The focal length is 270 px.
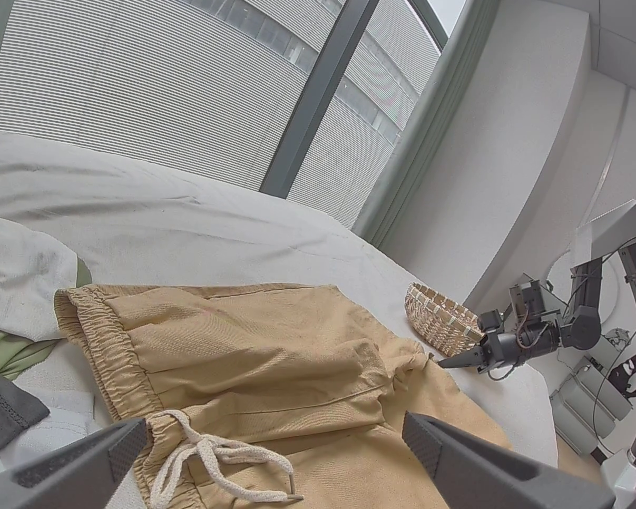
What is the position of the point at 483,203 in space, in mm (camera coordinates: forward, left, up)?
(1897, -1221, 386)

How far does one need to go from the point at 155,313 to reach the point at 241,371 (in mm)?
81

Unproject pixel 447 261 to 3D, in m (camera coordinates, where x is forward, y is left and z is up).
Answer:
(2.042, -0.991, -0.036)

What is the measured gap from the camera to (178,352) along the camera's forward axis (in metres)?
0.165

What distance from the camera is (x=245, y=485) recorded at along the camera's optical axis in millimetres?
138

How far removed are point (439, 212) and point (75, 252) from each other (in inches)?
88.07

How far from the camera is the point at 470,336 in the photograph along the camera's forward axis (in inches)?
19.28

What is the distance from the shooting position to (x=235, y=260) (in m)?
0.456

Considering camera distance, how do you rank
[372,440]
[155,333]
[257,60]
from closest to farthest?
[155,333]
[372,440]
[257,60]

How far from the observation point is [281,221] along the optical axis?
894 mm

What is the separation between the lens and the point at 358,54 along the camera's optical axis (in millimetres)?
1379

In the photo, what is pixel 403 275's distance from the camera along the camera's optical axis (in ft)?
3.561

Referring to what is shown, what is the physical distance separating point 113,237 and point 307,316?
12.36 inches

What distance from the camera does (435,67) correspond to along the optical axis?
1.792 meters

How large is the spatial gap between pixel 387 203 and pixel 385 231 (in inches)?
9.59

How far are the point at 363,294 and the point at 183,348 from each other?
1.660 feet

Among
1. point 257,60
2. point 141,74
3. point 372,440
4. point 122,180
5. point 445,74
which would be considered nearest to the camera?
point 372,440

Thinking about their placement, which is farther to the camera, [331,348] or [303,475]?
[331,348]

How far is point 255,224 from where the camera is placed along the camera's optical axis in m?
0.717

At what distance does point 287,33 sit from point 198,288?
1.372m

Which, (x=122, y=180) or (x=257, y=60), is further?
(x=257, y=60)

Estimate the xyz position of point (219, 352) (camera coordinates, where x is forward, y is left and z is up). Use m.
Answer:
(0.179, 0.069, -0.070)

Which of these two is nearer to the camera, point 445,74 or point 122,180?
point 122,180
